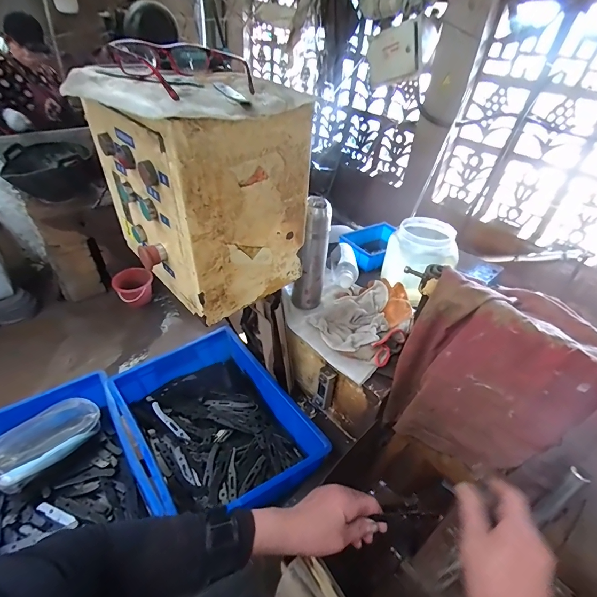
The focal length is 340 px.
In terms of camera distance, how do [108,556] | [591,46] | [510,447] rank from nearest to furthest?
[108,556] < [510,447] < [591,46]

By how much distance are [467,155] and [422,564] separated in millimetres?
2304

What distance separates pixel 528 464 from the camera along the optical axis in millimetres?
425

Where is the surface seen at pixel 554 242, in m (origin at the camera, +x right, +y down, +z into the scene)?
(1.491, -0.325, 1.997)

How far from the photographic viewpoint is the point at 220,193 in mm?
416

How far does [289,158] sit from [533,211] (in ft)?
7.109

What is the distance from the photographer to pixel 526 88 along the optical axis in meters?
1.878

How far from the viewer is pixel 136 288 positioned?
6.347ft

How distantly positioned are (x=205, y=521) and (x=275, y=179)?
42.0 cm

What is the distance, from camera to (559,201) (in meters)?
1.938

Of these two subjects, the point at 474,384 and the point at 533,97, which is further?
the point at 533,97

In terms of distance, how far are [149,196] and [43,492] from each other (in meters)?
0.597

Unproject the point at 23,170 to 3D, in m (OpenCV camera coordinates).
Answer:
(-1.327, -0.620, 1.656)

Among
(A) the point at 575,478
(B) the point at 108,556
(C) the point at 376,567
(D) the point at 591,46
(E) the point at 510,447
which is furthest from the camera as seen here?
(D) the point at 591,46

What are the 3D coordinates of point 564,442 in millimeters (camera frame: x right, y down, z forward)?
(318, 172, 410)

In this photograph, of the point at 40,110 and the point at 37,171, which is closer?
the point at 37,171

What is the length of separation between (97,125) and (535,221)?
233.3 centimetres

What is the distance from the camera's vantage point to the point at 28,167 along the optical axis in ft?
5.382

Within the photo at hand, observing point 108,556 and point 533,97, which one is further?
point 533,97

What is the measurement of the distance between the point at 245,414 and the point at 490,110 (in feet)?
7.347

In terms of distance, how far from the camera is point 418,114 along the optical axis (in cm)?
236.3

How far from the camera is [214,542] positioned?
1.199 ft

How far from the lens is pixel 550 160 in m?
1.912
